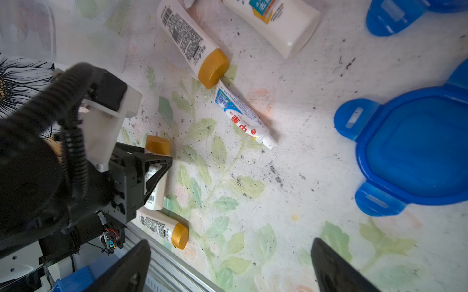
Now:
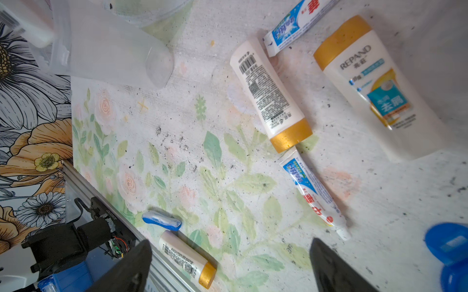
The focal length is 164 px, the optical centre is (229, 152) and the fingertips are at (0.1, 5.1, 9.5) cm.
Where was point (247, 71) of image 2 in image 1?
[167, 22]
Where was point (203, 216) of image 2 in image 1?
[170, 179]
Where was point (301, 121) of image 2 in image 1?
[215, 51]
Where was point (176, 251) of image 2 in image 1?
[150, 219]
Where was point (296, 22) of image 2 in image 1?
out of view
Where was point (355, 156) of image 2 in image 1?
[267, 70]
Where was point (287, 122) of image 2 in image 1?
[204, 55]
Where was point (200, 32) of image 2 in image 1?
[140, 12]
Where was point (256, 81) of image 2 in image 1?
[175, 28]
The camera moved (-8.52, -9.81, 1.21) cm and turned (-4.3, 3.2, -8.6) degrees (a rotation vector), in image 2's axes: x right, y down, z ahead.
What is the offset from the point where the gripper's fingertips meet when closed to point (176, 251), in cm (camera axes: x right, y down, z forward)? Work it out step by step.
Same point in image 1: (150, 219)
Lens distortion: small
Without the rotation = (150, 219) rotated by (4.3, -3.2, 8.6) degrees = (132, 194)
Parallax in y = 194 - 251 = -57 px
Pixels from centre = 194 - 152 = 42 px
Depth = (focal length * move down - pixels from centre * move ahead) / parallax = (164 * (-9.81) - 42 * 1.21) / (-57) = (-1608.84 - 50.82) / (-57) = -1659.66 / (-57) = 29.1 cm
Right of the camera: about -9.4 cm
Down from the camera: about 16.4 cm
Offset = (right, down, depth) - fingertips = (-9.4, 16.4, 29.1) - (0.1, 5.1, 9.5) = (-9.5, 11.3, 19.6) cm
Is that point where the fingertips would close? no
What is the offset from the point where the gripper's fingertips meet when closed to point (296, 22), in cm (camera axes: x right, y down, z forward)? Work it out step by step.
Same point in image 1: out of view, so can't triangulate
Depth by eye: about 16.8 cm
Right of the camera: about 6.8 cm
Down from the camera: about -12.5 cm
Offset = (right, down, depth) - fingertips = (6.8, -12.5, 16.8) - (0.1, 5.1, 9.5) = (6.7, -17.6, 7.3) cm
Is that point where the fingertips would close? no
